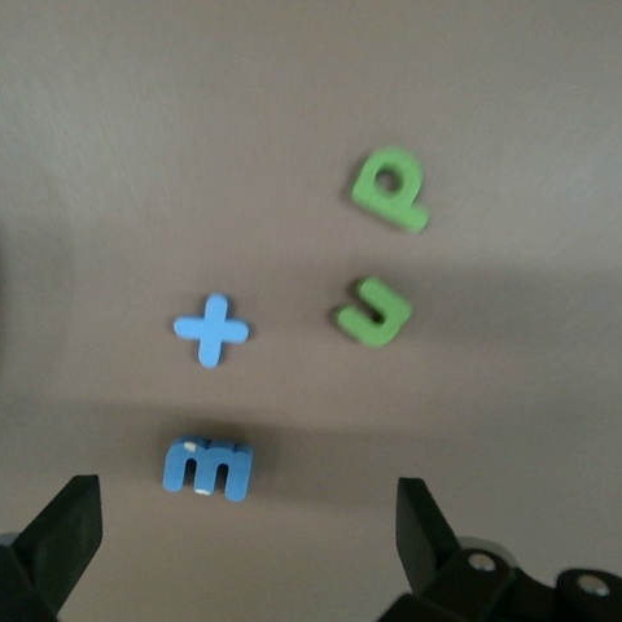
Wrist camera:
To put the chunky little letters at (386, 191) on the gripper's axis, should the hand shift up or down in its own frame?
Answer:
Go up.
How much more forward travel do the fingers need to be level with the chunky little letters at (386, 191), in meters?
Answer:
Estimated 0.047 m.
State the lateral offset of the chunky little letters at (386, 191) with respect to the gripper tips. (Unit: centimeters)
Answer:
5.3 cm right.
